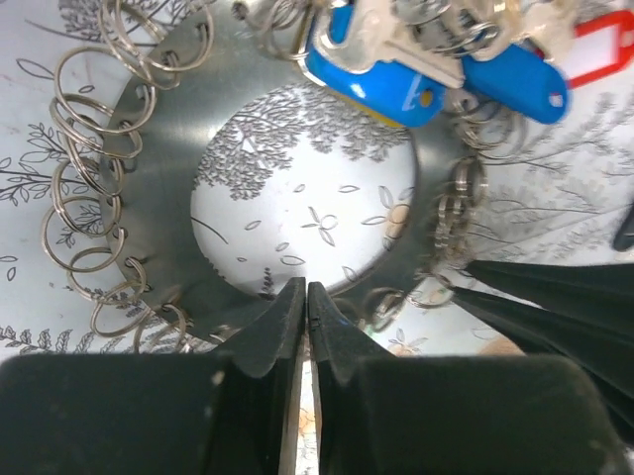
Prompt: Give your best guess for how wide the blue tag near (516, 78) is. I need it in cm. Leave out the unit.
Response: 2

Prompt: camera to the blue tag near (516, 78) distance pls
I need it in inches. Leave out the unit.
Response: 5

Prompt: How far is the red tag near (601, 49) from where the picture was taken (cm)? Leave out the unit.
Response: 15

